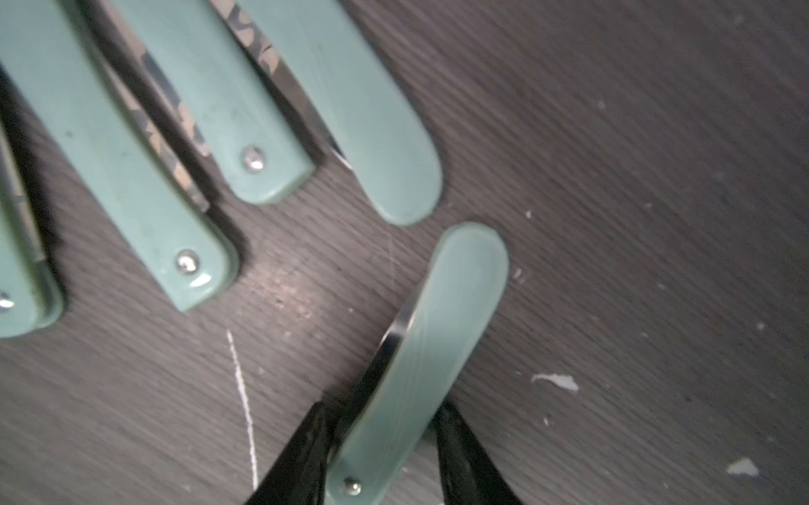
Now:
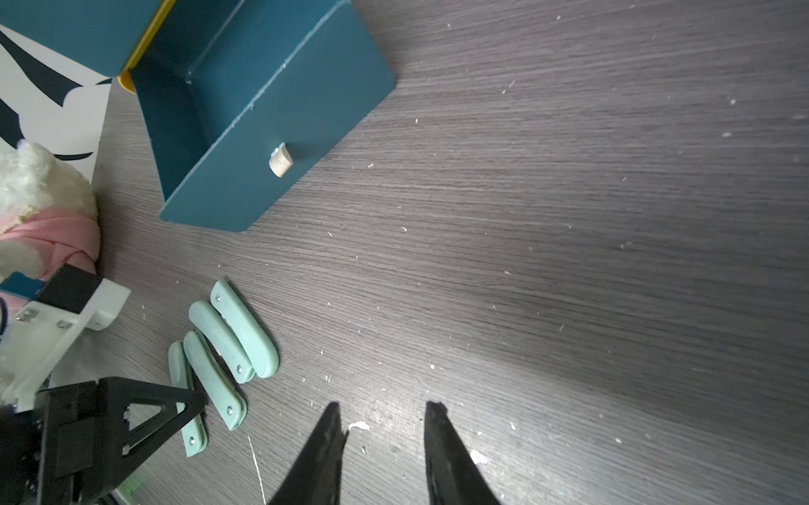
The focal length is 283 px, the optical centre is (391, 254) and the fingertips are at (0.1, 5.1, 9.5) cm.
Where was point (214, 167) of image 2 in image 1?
out of view
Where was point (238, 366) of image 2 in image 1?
[251, 147]
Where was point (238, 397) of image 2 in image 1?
[220, 238]
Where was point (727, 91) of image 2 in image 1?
out of view
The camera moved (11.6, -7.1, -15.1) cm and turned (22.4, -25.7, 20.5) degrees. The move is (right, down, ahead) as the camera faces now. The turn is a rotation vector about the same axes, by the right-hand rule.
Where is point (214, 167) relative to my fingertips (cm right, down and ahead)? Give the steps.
Same point in image 1: out of view, so can't triangulate
Estimated depth ≈ 18.6 cm
Right of the camera ≈ -11.6 cm
Down from the camera ≈ -5.3 cm
Offset = (right, down, depth) − fingertips = (-11.6, -5.3, 18.6) − (0.1, 5.1, 9.5) = (-11.7, -10.4, 9.1) cm
Is that point where the fingertips would close? no
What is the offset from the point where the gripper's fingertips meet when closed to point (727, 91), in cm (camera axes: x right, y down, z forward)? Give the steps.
Same point in image 1: out of view, so can't triangulate
Estimated depth ≈ 12.7 cm
Right of the camera ≈ 15.1 cm
Down from the camera ≈ -6.8 cm
Offset = (right, down, depth) − fingertips = (15.1, -6.8, 12.7) − (0.1, 5.1, 9.5) = (15.0, -11.9, 3.2) cm
Is that point where the fingertips would close? no
